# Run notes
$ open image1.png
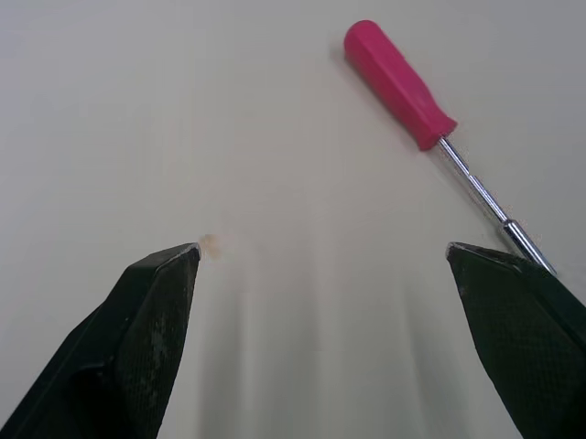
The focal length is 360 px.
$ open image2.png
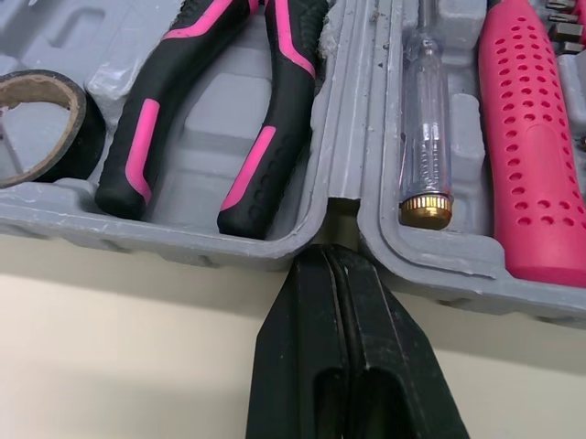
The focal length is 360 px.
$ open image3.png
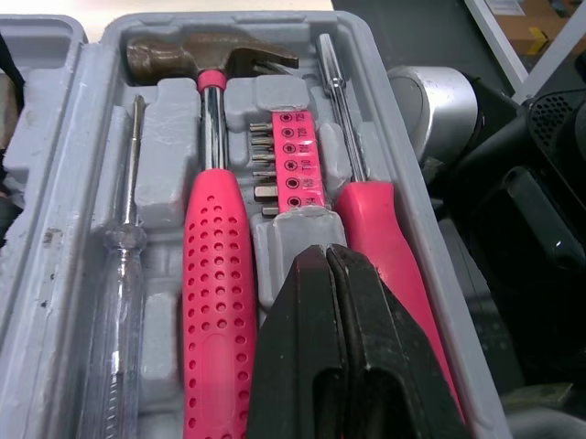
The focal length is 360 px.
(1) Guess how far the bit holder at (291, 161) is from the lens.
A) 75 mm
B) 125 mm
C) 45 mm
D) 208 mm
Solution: B
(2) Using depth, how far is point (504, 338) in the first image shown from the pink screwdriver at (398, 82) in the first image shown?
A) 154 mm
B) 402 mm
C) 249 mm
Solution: A
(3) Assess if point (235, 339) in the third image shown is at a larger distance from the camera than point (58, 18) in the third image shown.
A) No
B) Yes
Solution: A
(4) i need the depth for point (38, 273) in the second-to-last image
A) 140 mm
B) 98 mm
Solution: B
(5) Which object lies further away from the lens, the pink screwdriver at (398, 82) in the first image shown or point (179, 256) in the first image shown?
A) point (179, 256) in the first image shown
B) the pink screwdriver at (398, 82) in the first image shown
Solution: B
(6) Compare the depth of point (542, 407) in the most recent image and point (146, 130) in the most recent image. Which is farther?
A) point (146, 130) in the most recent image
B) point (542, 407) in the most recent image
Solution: B
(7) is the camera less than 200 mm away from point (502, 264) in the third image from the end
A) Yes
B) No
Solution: A
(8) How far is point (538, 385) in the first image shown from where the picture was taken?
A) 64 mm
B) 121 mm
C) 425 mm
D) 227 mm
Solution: A
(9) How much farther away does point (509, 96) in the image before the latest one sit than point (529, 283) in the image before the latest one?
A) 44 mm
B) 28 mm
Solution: B
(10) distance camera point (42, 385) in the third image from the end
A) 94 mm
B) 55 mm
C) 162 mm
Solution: B
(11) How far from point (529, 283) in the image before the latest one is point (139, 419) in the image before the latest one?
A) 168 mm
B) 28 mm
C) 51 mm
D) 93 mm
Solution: D
